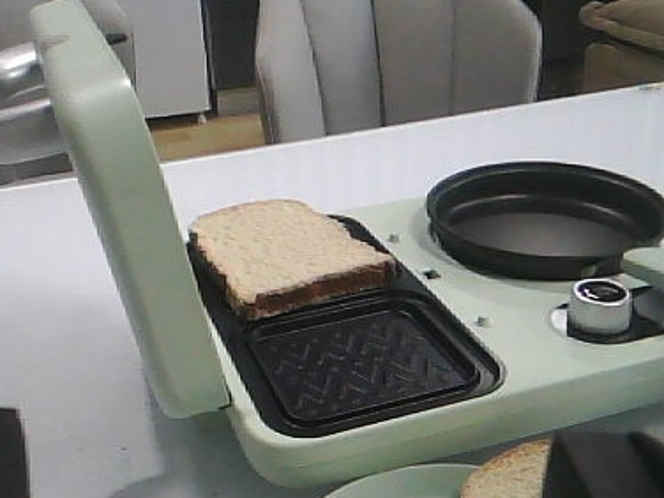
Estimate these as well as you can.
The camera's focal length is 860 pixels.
The depth of the point at (474, 278) is 22.1 in.
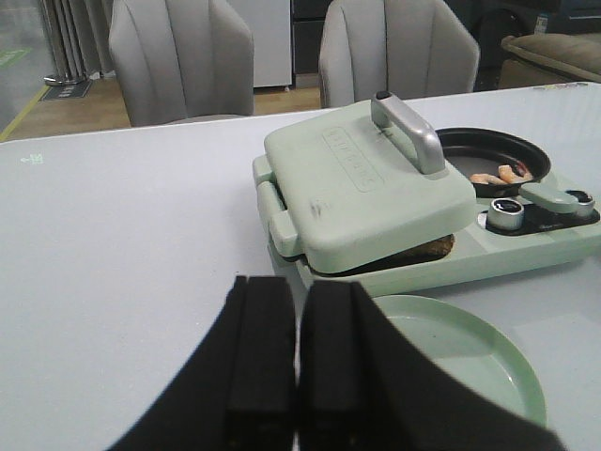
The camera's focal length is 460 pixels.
The depth of the point at (407, 329) is 16.9 in.
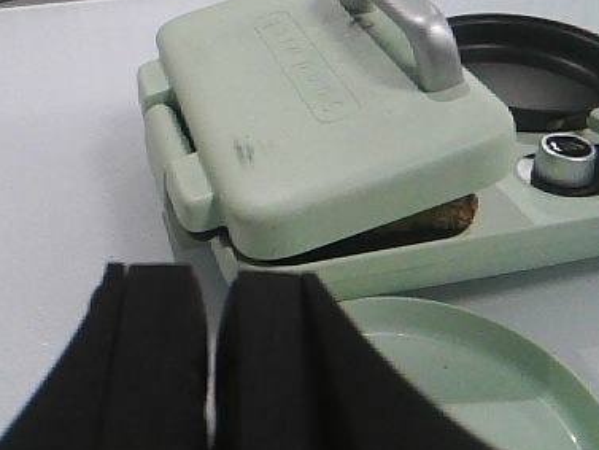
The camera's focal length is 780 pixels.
The depth of the point at (135, 271) is 4.2 in.
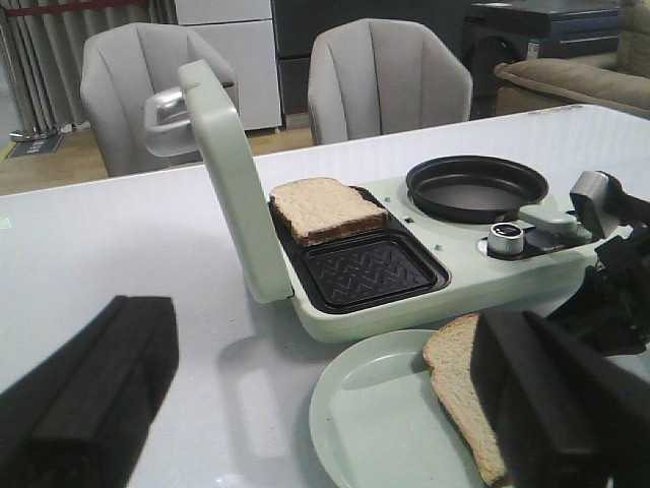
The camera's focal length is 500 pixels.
The depth of the point at (110, 33) is 61.4 in.
